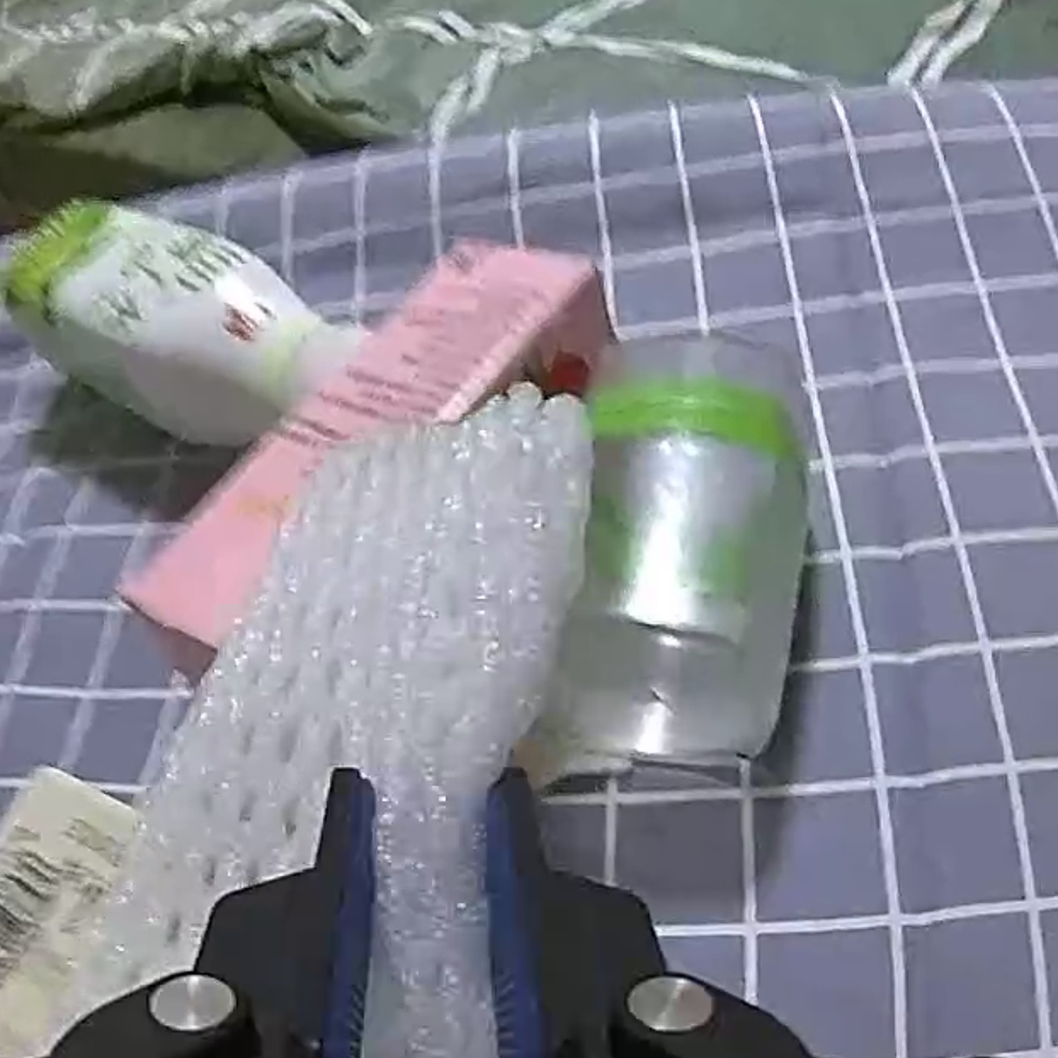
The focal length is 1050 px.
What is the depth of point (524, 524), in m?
0.145
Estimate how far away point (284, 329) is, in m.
0.259
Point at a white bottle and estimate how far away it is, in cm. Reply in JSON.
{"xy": [172, 320], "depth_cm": 26.8}
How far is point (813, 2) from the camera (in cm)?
72.0
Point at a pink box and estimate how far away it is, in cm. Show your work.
Location: (494, 320)
Endpoints: (133, 606), (589, 263)
Span in pixels = √((589 − 133)² + (606 − 263)²) = 571 px
Actual span ≈ 12.1 cm
Distance from the camera = focal length × actual span ÷ span in pixels = 1050 × 12.1 ÷ 571 = 22.3 cm
